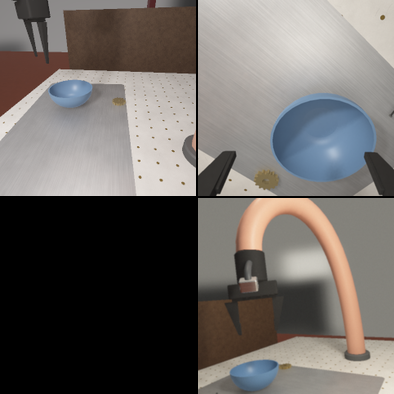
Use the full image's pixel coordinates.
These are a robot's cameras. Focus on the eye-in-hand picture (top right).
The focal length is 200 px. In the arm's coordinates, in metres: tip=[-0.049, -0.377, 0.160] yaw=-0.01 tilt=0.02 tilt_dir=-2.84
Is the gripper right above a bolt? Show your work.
Bolt: pixel (393, 112)
Going straight down, the gripper lands at: (303, 72)
Error right in the picture ≈ 0.131 m
Error up in the picture ≈ -0.058 m
Picture right, in the arm's axes = (cos(yaw), sin(yaw)) = (cos(-0.01), sin(-0.01)) = (1.000, -0.010)
Picture up, in the arm's axes = (-sin(yaw), cos(yaw)) = (0.010, 1.000)
Move = error right × picture right + error up × picture up = 0.131 × (1.000, -0.010) + (-0.058) × (0.010, 1.000) = (0.130, -0.059) m
New position = tip + move = (-0.049, -0.377) + (0.130, -0.059) = (0.081, -0.436) m
Distance to move = √(0.130² + (-0.059)²) = 0.143 m
Lined up (within 0.02 m)? 0.143 ≥ 0.02, so no
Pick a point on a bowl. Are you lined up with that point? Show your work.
Bowl: pixel (322, 137)
Going straight down, the gripper lands at: (303, 72)
Error right in the picture ≈ 0.031 m
Error up in the picture ≈ -0.104 m
Picture right, in the arm's axes = (cos(yaw), sin(yaw)) = (cos(-0.01), sin(-0.01)) = (1.000, -0.010)
Picture up, in the arm's axes = (-sin(yaw), cos(yaw)) = (0.010, 1.000)
Move = error right × picture right + error up × picture up = 0.031 × (1.000, -0.010) + (-0.104) × (0.010, 1.000) = (0.030, -0.104) m
New position = tip + move = (-0.049, -0.377) + (0.030, -0.104) = (-0.019, -0.481) m
Distance to move = √(0.030² + (-0.104)²) = 0.108 m
Lined up (within 0.02 m)? 0.108 ≥ 0.02, so no
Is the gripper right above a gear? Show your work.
Gear: pixel (267, 176)
Going straight down, the gripper lands at: (303, 72)
Error right in the picture ≈ -0.060 m
Error up in the picture ≈ -0.186 m
Picture right, in the arm's axes = (cos(yaw), sin(yaw)) = (cos(-0.01), sin(-0.01)) = (1.000, -0.010)
Picture up, in the arm's axes = (-sin(yaw), cos(yaw)) = (0.010, 1.000)
Move = error right × picture right + error up × picture up = -0.060 × (1.000, -0.010) + (-0.186) × (0.010, 1.000) = (-0.062, -0.185) m
New position = tip + move = (-0.049, -0.377) + (-0.062, -0.185) = (-0.111, -0.562) m
Distance to move = √((-0.062)² + (-0.185)²) = 0.195 m
Lined up (within 0.02 m)? 0.195 ≥ 0.02, so no
